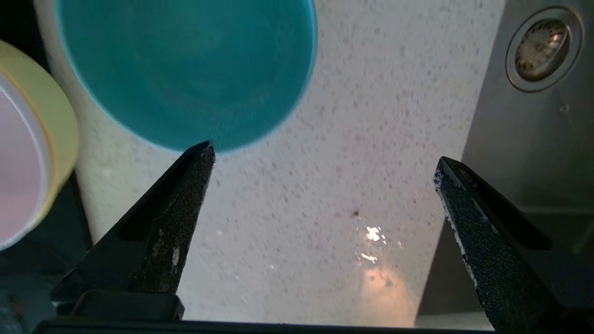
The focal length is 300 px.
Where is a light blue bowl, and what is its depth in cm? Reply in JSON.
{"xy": [192, 66], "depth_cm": 18.6}
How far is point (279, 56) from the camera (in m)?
0.188
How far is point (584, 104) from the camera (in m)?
0.485
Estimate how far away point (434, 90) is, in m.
0.219
